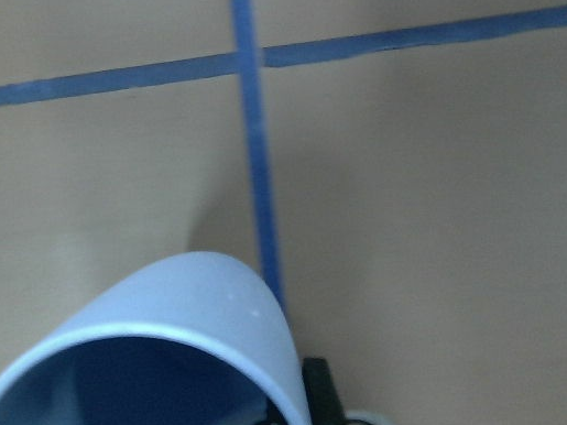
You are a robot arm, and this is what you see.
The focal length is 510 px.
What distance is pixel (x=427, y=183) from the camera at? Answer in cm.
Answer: 24.9
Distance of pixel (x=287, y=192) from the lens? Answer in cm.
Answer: 24.9
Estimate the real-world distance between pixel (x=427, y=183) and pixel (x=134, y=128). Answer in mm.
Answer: 145
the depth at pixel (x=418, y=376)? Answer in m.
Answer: 0.261
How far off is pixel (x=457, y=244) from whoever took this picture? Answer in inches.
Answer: 10.0
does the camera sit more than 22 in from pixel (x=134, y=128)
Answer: No.
